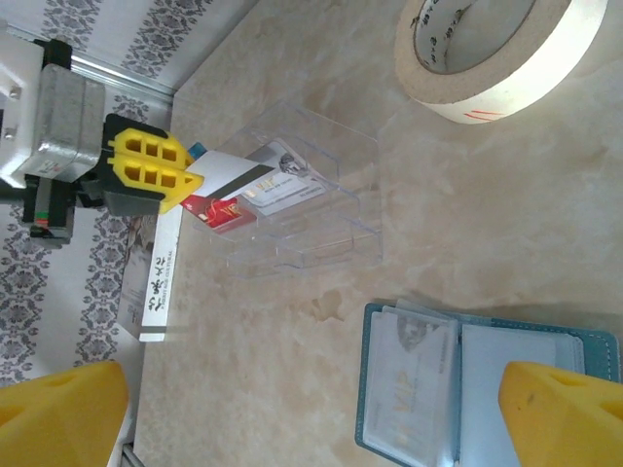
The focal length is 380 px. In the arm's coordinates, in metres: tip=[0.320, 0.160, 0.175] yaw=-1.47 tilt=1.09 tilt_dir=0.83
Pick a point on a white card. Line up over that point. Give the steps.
White card: pixel (229, 173)
Spot straight below the gripper: (556, 362)
Error right in the image ≈ -0.156 m
Error up in the image ≈ 0.127 m
Image right, in the arm's axes = (cos(yaw), sin(yaw)) = (cos(-1.47), sin(-1.47)) = (0.101, -0.995)
Image up, in the arm's axes = (-sin(yaw), cos(yaw)) = (0.995, 0.101)
Move = error right × image right + error up × image up = -0.156 × (0.101, -0.995) + 0.127 × (0.995, 0.101) = (0.111, 0.168) m
Target = tip + move = (0.320, 0.160) + (0.111, 0.168) = (0.431, 0.328) m
Distance to move = √(0.111² + 0.168²) = 0.201 m
Lined up to begin with (within 0.02 m)? 0.201 ≥ 0.02, so no
